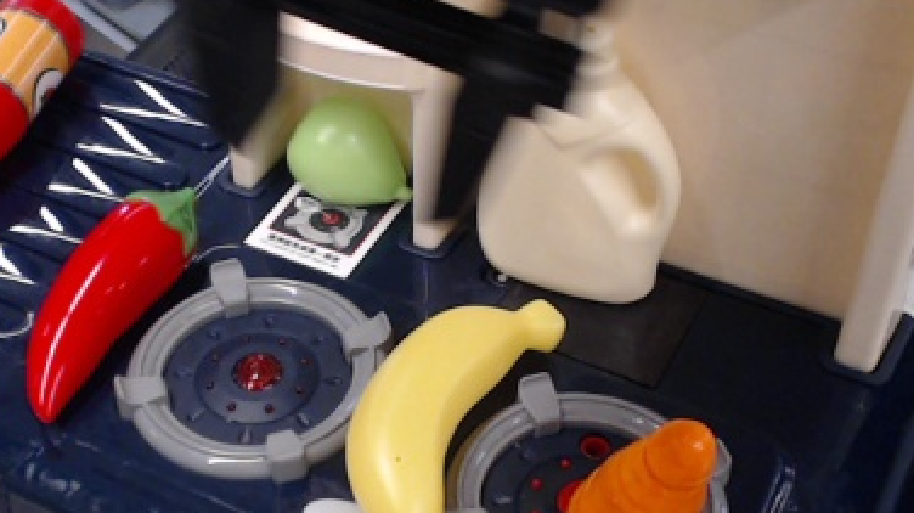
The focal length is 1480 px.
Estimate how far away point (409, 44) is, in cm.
32.4
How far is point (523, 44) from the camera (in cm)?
31.1
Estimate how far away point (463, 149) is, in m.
0.328
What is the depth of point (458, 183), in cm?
33.7
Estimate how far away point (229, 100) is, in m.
0.351
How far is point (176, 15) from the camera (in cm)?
32.9
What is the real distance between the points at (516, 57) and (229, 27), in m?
0.068
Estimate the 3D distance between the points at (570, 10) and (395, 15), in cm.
4.0
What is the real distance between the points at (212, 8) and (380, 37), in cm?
3.7
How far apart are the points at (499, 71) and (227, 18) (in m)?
0.065
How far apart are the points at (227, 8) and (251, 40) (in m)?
0.025
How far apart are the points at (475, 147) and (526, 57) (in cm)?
2.6
